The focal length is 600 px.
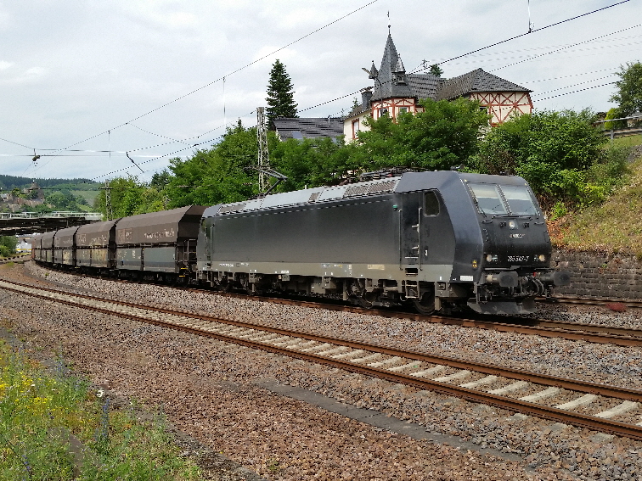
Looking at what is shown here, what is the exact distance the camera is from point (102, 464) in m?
5.18

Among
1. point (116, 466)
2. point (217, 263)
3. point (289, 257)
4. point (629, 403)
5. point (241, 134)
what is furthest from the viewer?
point (241, 134)

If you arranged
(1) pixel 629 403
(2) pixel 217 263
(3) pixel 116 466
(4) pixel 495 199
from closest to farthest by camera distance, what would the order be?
(3) pixel 116 466 < (1) pixel 629 403 < (4) pixel 495 199 < (2) pixel 217 263

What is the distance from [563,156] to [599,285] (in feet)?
24.5

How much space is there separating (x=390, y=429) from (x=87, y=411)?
13.1ft

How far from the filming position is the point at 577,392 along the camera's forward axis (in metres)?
8.05

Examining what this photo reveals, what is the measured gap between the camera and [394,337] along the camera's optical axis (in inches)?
493

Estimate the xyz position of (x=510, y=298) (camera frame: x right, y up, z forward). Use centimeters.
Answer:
(416, -127, 1349)

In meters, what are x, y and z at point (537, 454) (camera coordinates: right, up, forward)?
(2.15, -2.14, 6.13)

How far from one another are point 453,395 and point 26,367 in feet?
22.6

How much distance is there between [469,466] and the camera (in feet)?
19.3

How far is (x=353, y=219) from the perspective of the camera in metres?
16.4

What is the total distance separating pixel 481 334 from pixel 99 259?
2991 centimetres

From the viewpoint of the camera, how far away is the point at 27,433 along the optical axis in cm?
600

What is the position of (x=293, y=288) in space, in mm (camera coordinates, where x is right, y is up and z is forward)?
(-915, -1564, 19885)

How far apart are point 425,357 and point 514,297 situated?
4.34m

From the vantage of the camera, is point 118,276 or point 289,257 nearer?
point 289,257

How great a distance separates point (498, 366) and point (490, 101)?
44535 millimetres

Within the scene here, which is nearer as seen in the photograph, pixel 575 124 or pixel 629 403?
pixel 629 403

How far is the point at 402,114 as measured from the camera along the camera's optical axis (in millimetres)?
32808

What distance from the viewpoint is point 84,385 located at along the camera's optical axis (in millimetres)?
8113

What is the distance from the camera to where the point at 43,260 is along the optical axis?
56.6 meters

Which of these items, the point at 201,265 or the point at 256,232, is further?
the point at 201,265
